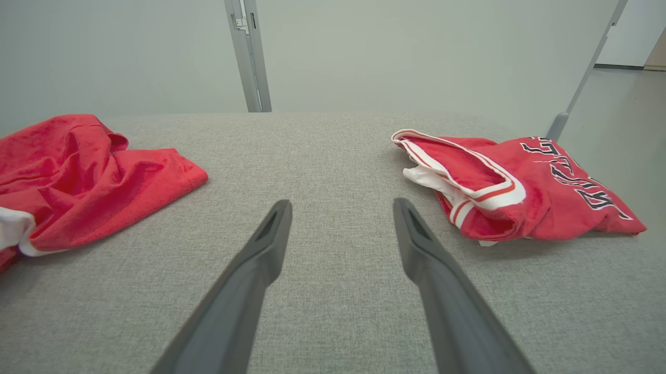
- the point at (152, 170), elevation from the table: 0.9 inches.
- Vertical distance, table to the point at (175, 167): 0.7 inches.
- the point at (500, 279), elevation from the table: 0.0 inches.
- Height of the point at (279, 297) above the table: 0.0 inches.
